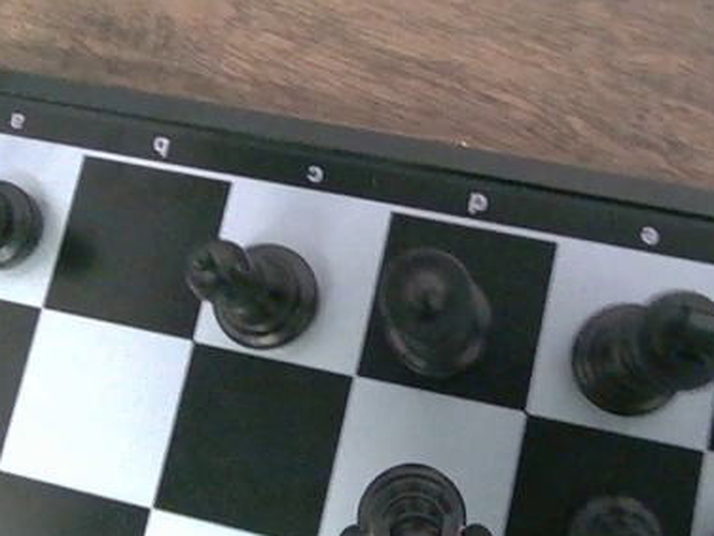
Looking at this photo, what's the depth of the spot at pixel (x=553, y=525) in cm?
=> 12.5 centimetres
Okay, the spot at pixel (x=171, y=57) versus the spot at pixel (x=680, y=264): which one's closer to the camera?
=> the spot at pixel (x=680, y=264)
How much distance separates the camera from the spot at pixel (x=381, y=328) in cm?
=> 13.6 centimetres
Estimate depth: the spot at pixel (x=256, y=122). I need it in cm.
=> 14.7 centimetres
